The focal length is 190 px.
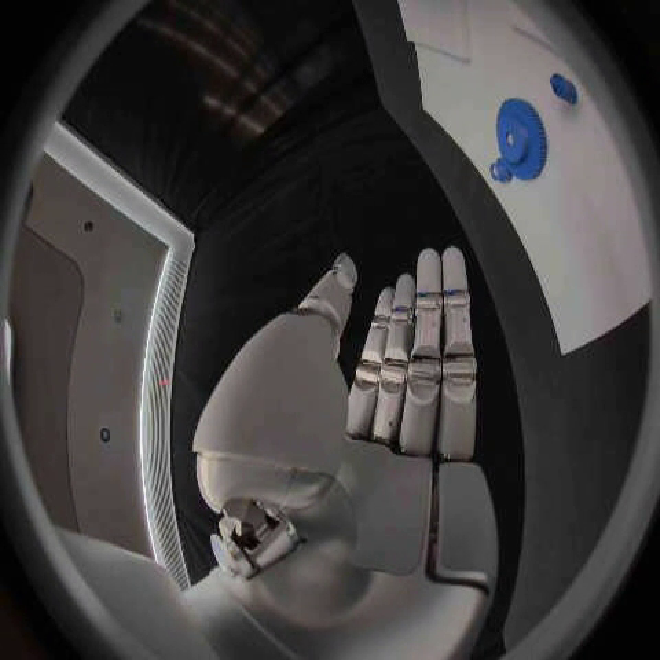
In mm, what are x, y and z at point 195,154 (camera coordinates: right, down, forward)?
(-948, -969, 866)

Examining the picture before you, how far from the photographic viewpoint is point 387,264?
26.34 inches

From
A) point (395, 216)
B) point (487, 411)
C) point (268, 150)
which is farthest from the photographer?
point (268, 150)

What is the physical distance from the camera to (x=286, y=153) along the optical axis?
102.2 centimetres

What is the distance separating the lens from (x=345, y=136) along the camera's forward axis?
0.86 meters

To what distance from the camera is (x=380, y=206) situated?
0.72 meters

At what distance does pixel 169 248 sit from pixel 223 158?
31.37 inches

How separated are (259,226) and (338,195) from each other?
1.686 ft

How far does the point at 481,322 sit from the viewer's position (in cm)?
42.3

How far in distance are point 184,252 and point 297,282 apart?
52.30 inches

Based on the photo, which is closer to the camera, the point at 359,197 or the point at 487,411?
the point at 487,411

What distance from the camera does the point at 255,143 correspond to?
0.93 meters

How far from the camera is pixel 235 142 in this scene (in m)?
0.89

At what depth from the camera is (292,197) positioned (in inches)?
36.84

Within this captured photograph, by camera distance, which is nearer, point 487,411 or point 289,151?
point 487,411

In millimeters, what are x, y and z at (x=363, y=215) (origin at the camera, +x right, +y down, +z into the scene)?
(131, -396, 745)

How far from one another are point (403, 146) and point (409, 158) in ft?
0.27

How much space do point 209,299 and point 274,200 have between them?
68.9 cm

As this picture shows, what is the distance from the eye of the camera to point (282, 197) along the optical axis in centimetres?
96.8

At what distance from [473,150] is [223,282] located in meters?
1.29

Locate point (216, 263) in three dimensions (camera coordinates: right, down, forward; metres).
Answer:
(-0.834, -0.381, 1.156)

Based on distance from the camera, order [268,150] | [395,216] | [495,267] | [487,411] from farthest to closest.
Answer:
[268,150] → [395,216] → [487,411] → [495,267]

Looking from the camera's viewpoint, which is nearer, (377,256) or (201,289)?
(377,256)
